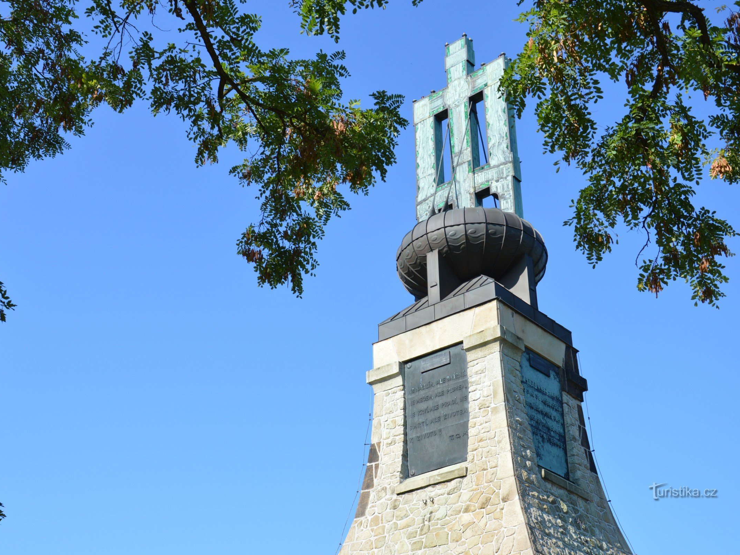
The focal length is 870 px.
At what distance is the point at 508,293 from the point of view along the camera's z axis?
15486mm

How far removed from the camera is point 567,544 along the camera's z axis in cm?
1340

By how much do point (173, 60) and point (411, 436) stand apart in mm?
8573

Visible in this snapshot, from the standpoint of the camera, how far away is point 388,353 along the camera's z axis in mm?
16001

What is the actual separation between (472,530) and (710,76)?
7.96 m

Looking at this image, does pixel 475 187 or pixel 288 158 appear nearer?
pixel 288 158

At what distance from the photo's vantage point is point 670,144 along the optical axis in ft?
27.6

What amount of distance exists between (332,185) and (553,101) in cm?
264

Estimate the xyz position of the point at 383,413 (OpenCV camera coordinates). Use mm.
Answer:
(241, 2425, 15540)

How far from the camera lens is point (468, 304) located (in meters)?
15.4

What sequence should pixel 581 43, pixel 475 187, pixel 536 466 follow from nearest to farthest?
pixel 581 43, pixel 536 466, pixel 475 187

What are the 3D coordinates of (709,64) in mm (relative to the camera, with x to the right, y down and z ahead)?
(2999, -1883, 7718)

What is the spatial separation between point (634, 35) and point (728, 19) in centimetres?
93

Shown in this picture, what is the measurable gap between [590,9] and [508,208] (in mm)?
9401

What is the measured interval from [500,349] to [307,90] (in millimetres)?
7457

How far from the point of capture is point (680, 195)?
337 inches

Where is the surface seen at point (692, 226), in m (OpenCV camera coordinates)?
(3.19, -0.51, 8.66)

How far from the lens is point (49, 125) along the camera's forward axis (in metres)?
10.8

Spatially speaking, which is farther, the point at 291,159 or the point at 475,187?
the point at 475,187

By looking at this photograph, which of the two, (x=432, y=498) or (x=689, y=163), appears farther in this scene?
(x=432, y=498)

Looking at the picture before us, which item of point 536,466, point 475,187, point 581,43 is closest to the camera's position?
point 581,43

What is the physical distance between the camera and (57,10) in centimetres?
960

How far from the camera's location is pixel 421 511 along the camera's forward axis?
13988 mm
